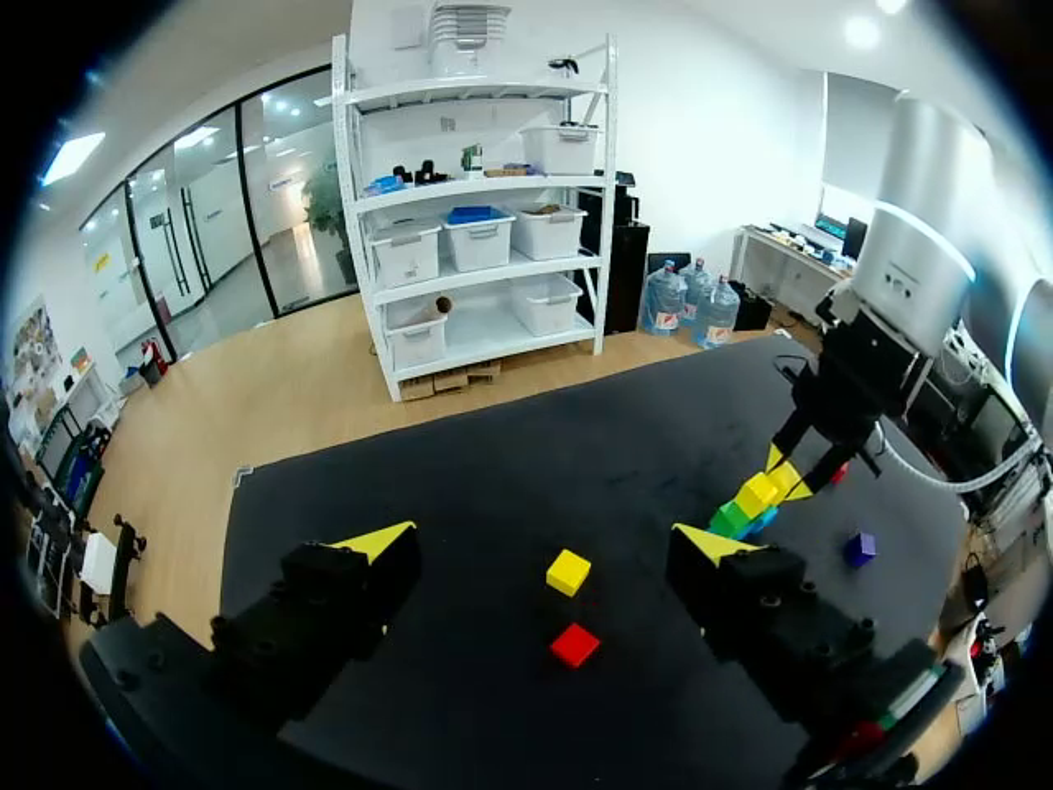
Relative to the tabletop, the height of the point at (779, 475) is nine centimetres.
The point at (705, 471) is zero centimetres above the tabletop.
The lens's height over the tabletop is thirty-three centimetres.
